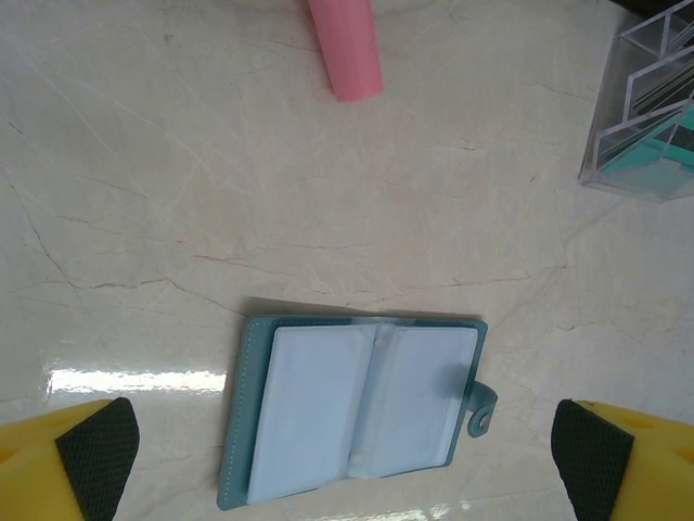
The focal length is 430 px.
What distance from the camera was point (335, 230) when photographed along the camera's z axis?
0.215 m

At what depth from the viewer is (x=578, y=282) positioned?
311 millimetres

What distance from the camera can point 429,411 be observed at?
0.862 feet

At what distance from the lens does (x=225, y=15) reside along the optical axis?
0.170m

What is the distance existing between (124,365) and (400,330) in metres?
0.138

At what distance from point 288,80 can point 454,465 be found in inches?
10.68

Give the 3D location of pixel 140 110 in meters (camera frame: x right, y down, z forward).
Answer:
(-0.078, -0.059, 0.165)

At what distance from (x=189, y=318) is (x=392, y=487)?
18.1cm

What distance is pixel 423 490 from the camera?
29.2 cm

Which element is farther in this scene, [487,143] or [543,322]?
[543,322]

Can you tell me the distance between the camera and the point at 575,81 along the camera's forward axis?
26.2 centimetres

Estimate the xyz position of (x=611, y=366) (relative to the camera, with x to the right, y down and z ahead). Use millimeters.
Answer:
(230, 89, 359)

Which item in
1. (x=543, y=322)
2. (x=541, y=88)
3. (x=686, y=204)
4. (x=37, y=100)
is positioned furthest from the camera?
(x=686, y=204)

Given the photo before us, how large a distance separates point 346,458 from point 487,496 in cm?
15.0

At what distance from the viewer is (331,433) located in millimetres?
233

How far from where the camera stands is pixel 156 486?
0.675ft

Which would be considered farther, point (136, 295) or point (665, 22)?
point (665, 22)
